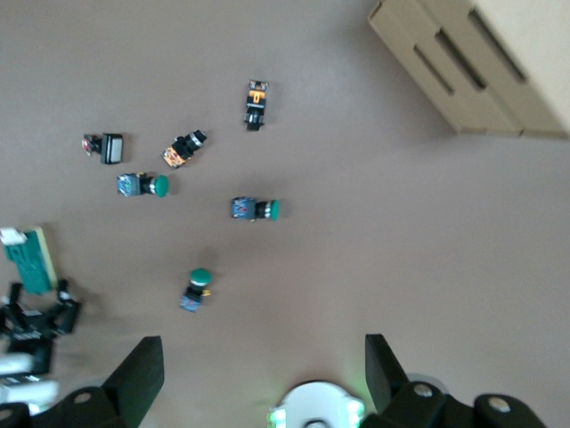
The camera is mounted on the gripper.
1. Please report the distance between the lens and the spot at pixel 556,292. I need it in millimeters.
Roughly 653mm
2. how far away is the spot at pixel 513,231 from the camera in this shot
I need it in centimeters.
Roughly 62.2cm
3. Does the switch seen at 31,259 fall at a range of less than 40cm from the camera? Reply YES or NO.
NO
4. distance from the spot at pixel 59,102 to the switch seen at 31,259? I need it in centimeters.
Roughly 28.1cm
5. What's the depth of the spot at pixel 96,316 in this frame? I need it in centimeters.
Roughly 68.4cm
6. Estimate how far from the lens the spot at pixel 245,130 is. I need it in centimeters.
Roughly 58.4cm
